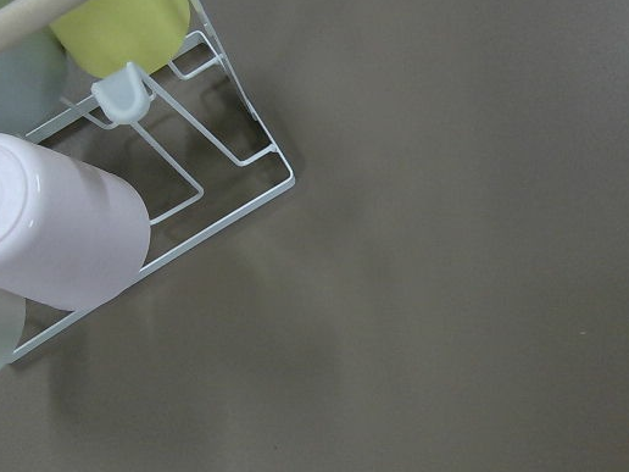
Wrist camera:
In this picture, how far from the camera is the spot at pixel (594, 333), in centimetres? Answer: approximately 34.5 centimetres
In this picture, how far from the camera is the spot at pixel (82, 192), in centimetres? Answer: approximately 24.3 centimetres
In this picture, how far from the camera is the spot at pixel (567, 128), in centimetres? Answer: approximately 37.3 centimetres
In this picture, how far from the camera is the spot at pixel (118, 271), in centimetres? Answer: approximately 27.6 centimetres
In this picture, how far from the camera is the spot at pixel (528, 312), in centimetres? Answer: approximately 35.1 centimetres
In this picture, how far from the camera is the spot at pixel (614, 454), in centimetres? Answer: approximately 33.0 centimetres
